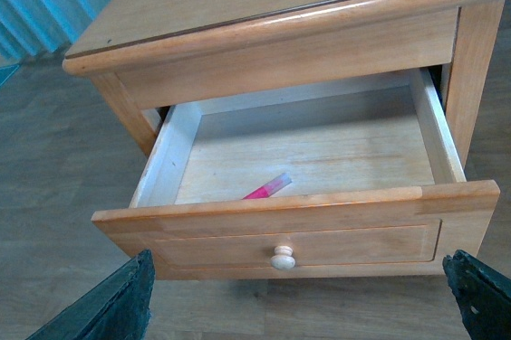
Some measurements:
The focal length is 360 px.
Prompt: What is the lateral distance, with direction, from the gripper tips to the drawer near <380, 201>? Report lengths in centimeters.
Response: right: 8.3 cm

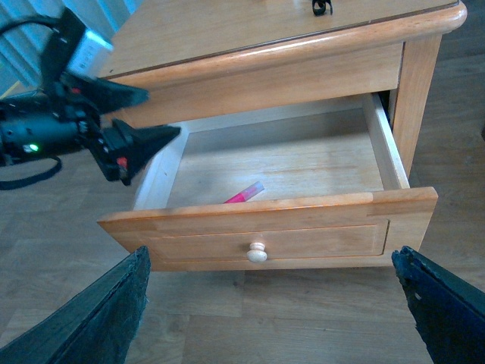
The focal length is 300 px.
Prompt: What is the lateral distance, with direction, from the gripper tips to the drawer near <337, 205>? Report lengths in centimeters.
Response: right: 8.2 cm

